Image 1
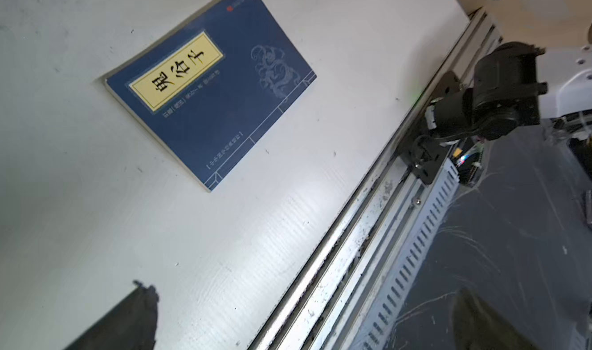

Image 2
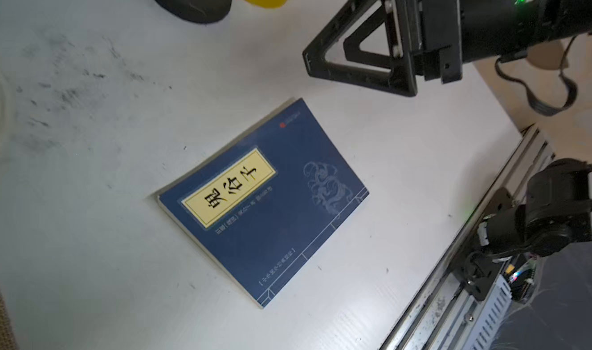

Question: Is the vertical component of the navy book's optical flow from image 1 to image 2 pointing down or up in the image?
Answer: down

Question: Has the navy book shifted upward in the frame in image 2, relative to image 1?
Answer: no

